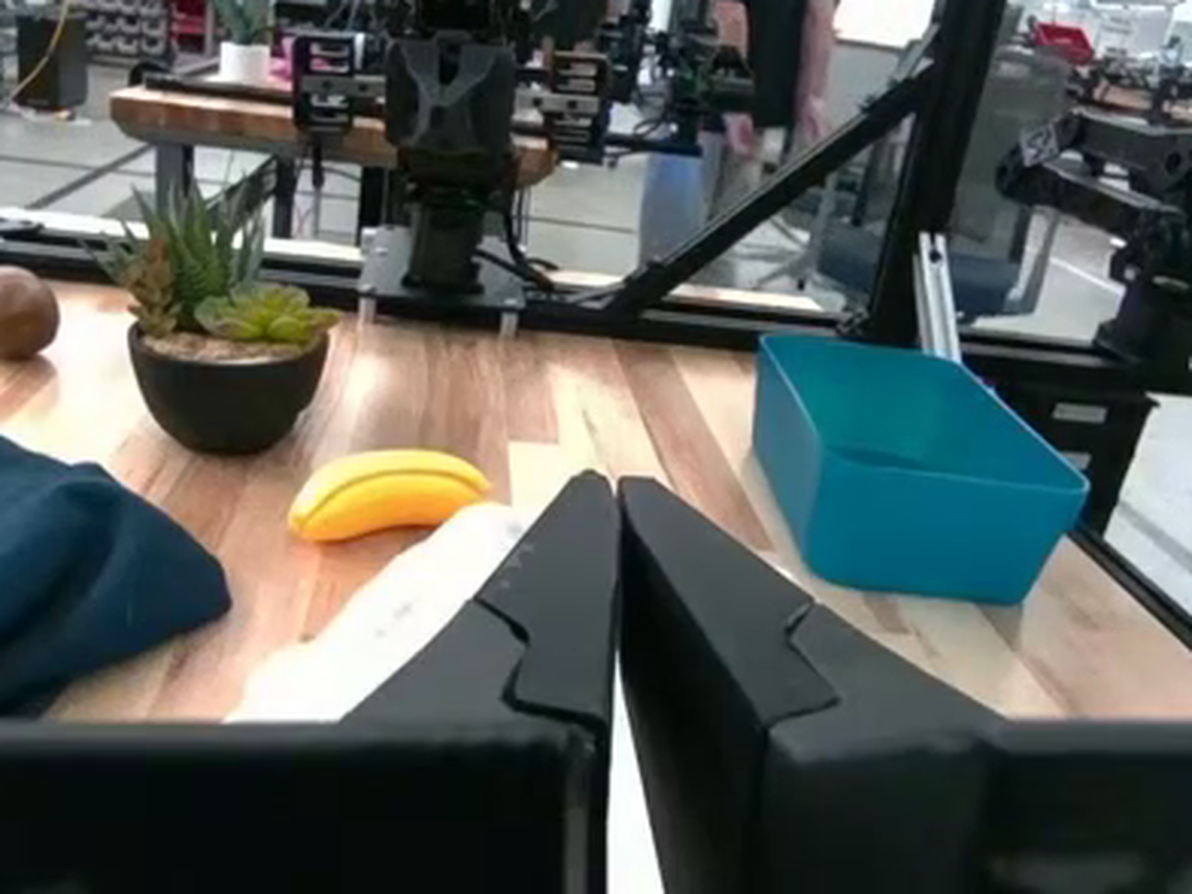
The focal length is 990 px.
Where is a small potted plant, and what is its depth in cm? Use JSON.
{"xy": [225, 334], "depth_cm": 50.9}
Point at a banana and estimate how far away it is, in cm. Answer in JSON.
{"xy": [374, 489], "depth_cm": 45.3}
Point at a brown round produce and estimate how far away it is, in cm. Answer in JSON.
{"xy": [10, 313], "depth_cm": 58.5}
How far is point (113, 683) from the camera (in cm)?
34.6
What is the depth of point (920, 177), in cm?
77.7
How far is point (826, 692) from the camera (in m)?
0.062
